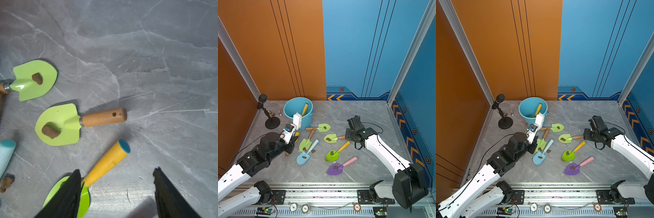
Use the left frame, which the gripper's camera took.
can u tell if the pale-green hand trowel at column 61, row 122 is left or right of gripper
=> left
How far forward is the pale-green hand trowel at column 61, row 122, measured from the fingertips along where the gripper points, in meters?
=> 0.142 m
